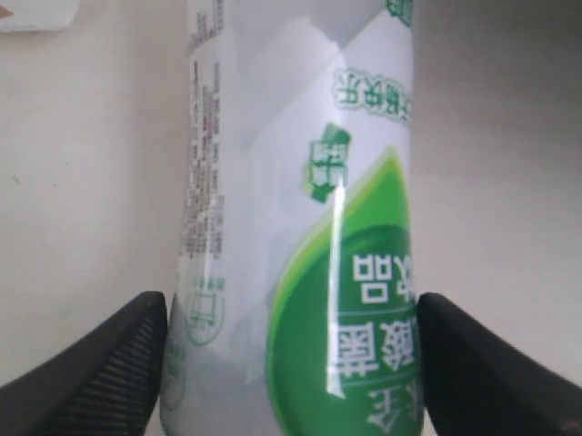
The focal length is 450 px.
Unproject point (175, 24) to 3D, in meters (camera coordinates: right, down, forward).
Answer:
(-0.041, -0.063, 0.161)

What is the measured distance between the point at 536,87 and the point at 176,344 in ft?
0.428

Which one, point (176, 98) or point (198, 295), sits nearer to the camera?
point (198, 295)

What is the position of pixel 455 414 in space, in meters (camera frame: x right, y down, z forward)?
(0.035, 0.045, 0.095)

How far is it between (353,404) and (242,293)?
0.096 ft

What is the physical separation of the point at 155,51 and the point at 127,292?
3.38 inches

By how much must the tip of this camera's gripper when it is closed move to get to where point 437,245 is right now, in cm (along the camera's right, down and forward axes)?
(4.5, -1.9, 2.2)

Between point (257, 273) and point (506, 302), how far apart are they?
0.090 m

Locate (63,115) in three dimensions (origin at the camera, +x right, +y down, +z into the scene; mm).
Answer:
(-82, -31, 164)

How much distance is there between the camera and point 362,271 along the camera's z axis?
0.089m

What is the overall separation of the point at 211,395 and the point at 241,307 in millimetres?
19

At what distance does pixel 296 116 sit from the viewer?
9.2 cm

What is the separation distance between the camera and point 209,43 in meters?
0.097

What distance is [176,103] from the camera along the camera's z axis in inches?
6.25

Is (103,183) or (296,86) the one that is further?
(103,183)

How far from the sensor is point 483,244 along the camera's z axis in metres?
0.141

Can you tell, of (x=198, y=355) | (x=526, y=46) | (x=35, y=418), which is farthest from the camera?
(x=526, y=46)

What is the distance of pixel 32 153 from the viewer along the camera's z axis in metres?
0.165

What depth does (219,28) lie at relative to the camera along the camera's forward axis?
95 mm

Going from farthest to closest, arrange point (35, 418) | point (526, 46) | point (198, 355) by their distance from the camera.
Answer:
point (526, 46)
point (198, 355)
point (35, 418)

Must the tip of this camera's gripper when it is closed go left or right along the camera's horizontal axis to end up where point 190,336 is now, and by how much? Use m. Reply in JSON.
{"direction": "left", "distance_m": 0.022}

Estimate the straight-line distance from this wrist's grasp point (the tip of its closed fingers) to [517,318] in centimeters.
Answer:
7.0

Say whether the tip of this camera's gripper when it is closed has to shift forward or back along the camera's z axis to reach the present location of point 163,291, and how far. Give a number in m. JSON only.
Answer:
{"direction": "forward", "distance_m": 0.033}

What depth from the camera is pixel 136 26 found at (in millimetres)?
163

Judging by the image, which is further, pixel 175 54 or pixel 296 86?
pixel 175 54

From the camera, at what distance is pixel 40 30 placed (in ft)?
0.526

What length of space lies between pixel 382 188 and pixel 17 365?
5.69 inches
